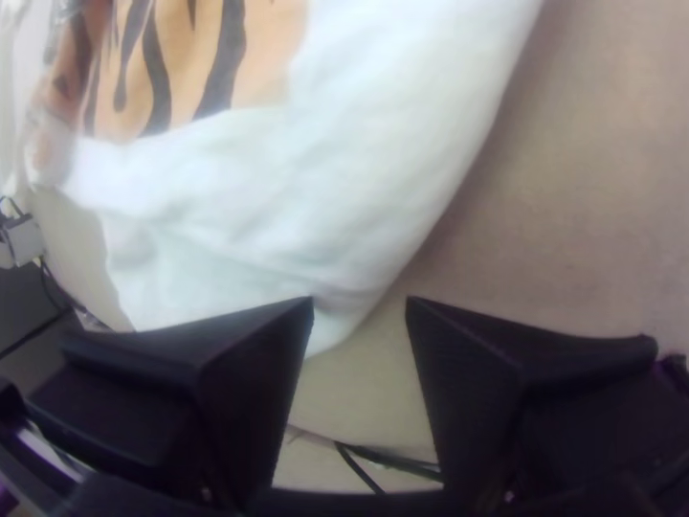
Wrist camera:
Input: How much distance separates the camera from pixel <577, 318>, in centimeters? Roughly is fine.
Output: Approx. 11 cm.
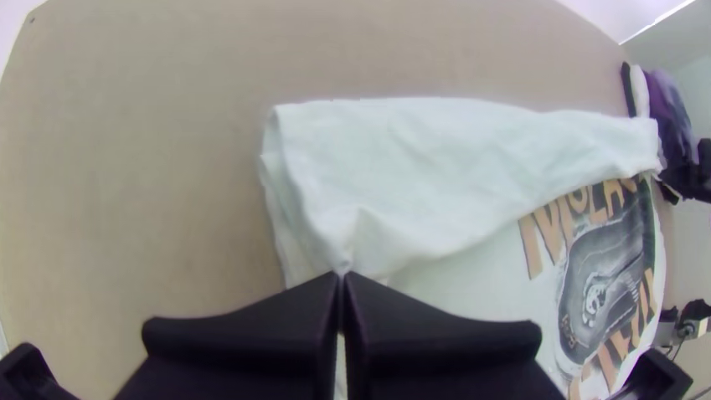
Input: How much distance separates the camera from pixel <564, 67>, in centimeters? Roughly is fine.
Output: Approx. 27 cm.
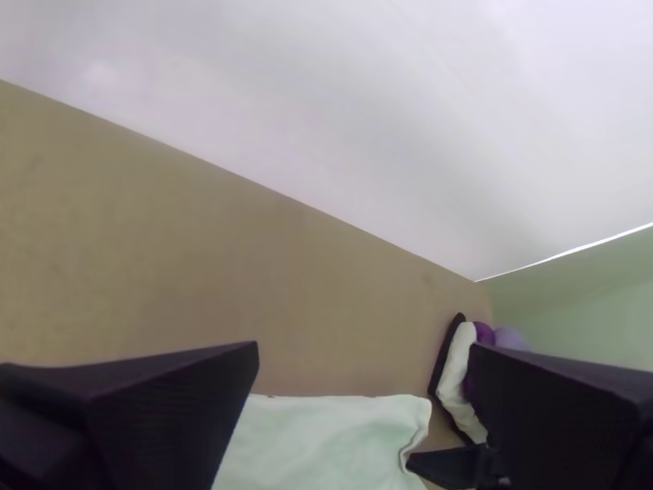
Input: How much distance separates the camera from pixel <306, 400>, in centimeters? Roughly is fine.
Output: Approx. 34 cm.
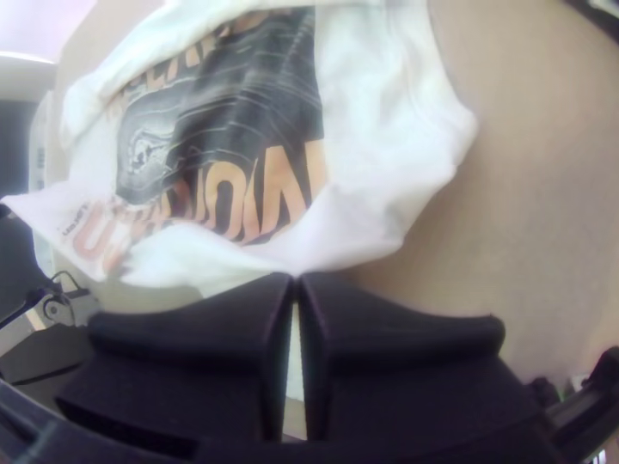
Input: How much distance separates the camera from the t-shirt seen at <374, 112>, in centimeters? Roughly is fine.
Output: Approx. 18 cm.
